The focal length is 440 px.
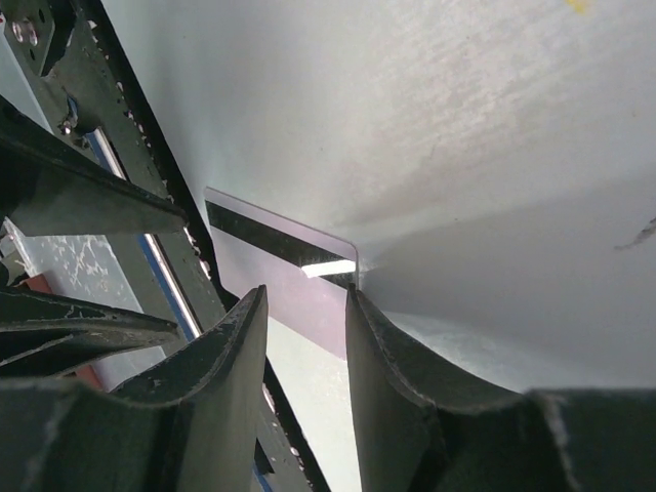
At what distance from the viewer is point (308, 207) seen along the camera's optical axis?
15.0 cm

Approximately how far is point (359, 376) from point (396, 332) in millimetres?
16

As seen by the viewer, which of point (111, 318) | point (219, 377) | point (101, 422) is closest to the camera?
point (101, 422)

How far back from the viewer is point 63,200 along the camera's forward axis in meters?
0.18

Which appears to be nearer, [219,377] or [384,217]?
[219,377]

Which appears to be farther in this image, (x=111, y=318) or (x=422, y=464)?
(x=111, y=318)

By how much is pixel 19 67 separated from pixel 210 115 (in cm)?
20.4

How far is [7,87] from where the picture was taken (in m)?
0.32

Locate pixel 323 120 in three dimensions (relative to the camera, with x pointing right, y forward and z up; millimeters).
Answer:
(-1, 129, 37)

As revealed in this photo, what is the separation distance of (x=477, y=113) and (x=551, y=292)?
0.04m

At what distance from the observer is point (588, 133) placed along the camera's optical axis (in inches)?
3.38

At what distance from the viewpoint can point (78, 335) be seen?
15.8 cm

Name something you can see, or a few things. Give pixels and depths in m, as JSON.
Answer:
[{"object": "whitish credit card", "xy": [277, 241], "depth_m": 0.170}]

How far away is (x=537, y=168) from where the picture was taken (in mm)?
95

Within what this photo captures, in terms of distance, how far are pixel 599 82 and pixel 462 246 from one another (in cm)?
4.7

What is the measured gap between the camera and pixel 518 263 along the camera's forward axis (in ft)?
0.35

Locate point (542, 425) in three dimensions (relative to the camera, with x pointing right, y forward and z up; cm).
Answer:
(1.5, 3.2, -1.3)

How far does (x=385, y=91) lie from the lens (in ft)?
0.37
